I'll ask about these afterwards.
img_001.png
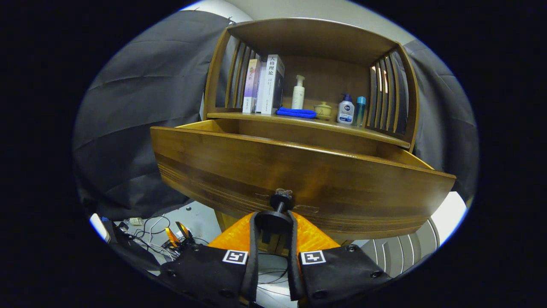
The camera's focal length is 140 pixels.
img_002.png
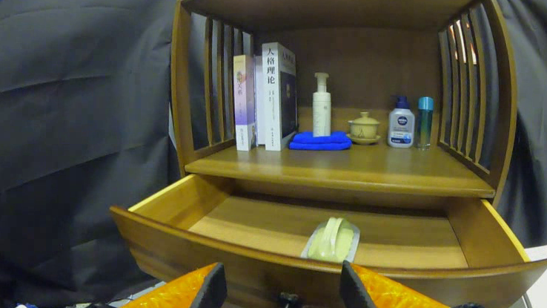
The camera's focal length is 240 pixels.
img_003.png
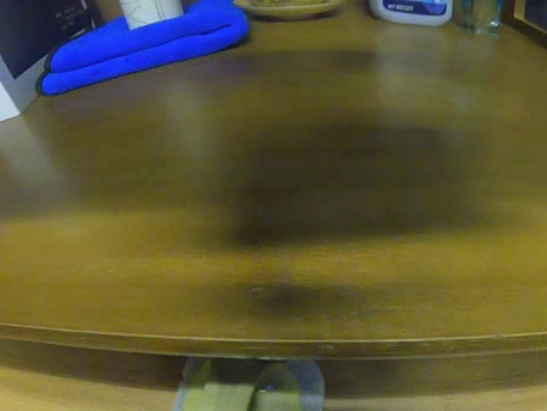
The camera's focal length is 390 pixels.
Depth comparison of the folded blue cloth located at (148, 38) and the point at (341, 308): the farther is the folded blue cloth located at (148, 38).
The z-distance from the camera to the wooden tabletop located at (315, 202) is 12.2 cm.
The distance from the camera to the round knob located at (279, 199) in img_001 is 13.6 cm.
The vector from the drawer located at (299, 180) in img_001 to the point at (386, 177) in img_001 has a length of 9.0 cm.
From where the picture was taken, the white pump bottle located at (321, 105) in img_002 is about 55.6 cm away.
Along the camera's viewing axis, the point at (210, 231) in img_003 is 11.7 cm out.
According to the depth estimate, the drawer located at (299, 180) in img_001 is 13.0 cm from the camera.
